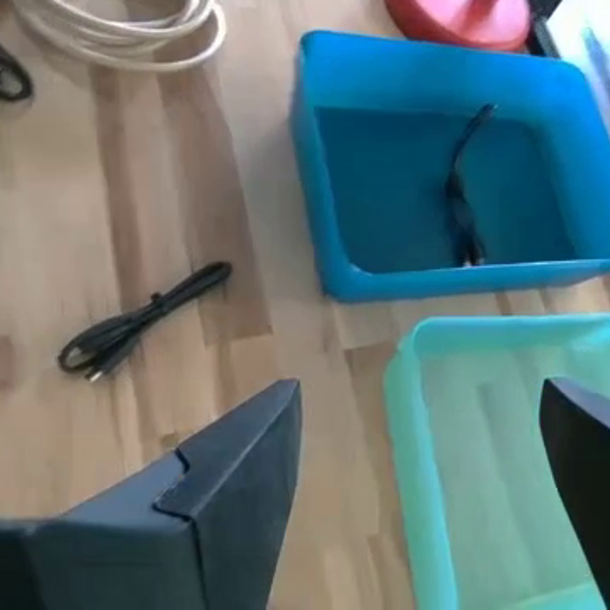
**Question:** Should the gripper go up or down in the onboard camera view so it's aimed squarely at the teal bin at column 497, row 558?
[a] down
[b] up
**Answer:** [a] down

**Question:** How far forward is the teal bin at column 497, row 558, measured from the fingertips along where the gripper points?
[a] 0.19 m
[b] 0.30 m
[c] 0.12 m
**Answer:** [a] 0.19 m

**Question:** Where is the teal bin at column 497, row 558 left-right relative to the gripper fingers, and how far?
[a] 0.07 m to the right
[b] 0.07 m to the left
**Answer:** [a] 0.07 m to the right

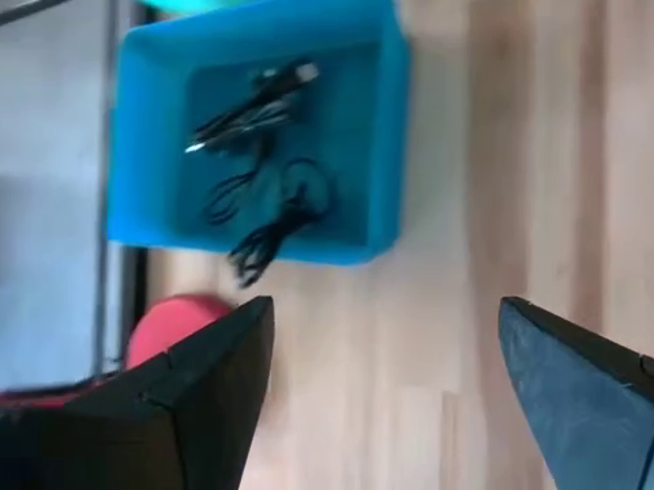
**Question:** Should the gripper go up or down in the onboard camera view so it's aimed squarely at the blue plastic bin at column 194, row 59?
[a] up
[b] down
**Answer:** [a] up

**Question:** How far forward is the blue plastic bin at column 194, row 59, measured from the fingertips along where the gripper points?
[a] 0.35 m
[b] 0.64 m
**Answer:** [a] 0.35 m

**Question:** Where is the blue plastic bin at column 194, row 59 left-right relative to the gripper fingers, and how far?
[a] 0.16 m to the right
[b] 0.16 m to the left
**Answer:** [b] 0.16 m to the left

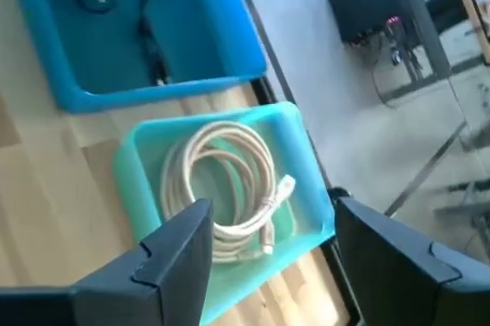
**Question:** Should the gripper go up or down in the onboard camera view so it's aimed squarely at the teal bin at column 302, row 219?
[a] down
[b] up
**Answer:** [a] down

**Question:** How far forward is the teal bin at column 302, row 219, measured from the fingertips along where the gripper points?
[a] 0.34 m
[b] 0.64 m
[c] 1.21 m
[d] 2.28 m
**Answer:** [a] 0.34 m

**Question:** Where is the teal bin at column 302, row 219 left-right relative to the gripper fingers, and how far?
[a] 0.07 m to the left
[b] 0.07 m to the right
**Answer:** [b] 0.07 m to the right

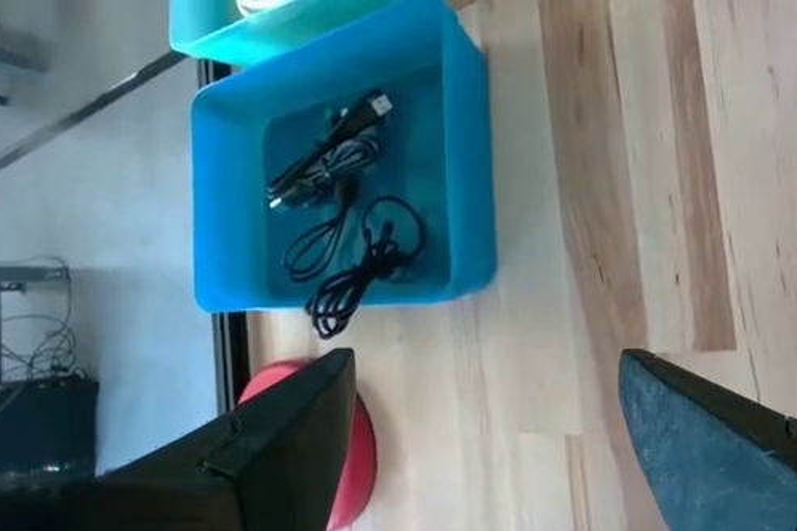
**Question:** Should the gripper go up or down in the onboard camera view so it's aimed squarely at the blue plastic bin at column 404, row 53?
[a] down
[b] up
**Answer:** [b] up

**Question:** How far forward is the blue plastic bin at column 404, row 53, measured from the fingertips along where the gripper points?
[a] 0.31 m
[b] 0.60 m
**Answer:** [a] 0.31 m

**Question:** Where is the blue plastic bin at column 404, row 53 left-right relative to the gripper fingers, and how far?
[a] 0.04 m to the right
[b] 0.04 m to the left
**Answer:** [b] 0.04 m to the left

